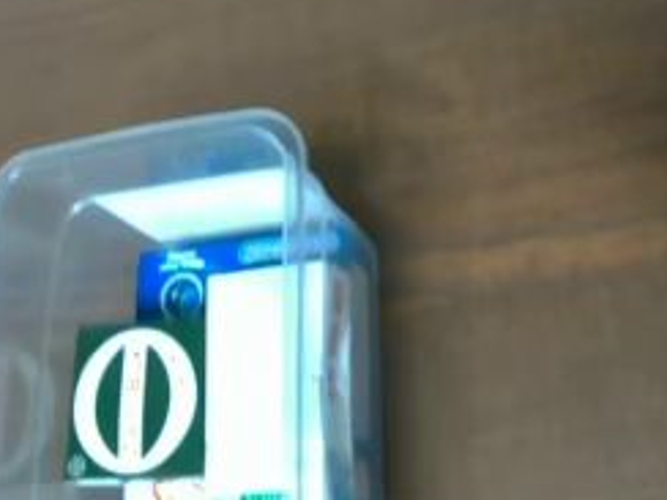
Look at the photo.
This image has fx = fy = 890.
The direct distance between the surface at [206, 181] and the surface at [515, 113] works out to 138 millimeters.
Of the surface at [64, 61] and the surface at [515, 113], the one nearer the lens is the surface at [515, 113].
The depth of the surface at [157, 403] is 353 millimeters.
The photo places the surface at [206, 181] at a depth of 344 millimeters.
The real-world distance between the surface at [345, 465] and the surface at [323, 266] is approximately 75 millimeters.
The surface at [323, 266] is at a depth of 338 millimeters.
